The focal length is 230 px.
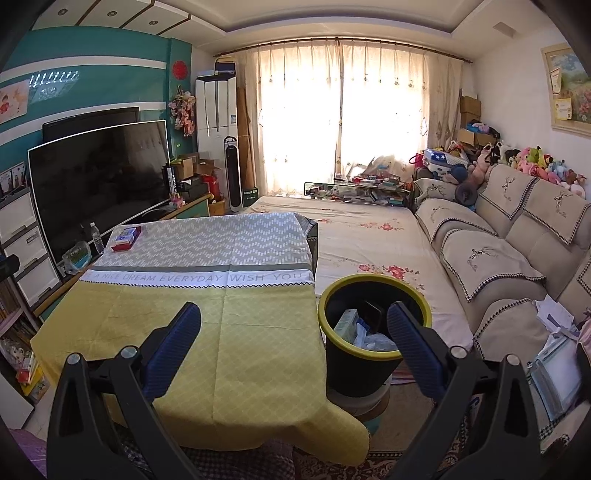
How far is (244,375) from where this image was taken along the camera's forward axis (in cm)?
24.9

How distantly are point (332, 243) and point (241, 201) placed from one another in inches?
60.13

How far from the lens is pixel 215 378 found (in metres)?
0.24

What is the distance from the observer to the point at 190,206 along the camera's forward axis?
6.700 feet

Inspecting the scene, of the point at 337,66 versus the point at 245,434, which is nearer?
the point at 245,434

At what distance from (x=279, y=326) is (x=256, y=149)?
304.2 centimetres

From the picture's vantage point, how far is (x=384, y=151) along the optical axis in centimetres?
265.1

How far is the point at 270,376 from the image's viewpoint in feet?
0.82

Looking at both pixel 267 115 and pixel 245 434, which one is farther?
pixel 267 115

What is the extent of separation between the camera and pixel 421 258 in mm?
1423

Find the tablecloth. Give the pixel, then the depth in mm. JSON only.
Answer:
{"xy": [240, 332], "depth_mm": 313}

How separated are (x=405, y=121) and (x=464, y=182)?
1.19m

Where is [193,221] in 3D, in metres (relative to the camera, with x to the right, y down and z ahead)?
(-0.308, -0.063, 0.647)

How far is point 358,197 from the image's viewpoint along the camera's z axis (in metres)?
2.57

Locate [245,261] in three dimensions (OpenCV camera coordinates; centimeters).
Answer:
(-10.6, 4.3, 48.6)

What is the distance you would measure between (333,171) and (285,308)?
2860mm

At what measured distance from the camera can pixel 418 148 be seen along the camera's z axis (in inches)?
97.51

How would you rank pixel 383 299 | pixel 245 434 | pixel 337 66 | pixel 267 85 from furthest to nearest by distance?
pixel 267 85, pixel 337 66, pixel 383 299, pixel 245 434

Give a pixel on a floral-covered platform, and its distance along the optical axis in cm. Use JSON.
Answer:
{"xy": [369, 236], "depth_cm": 174.6}
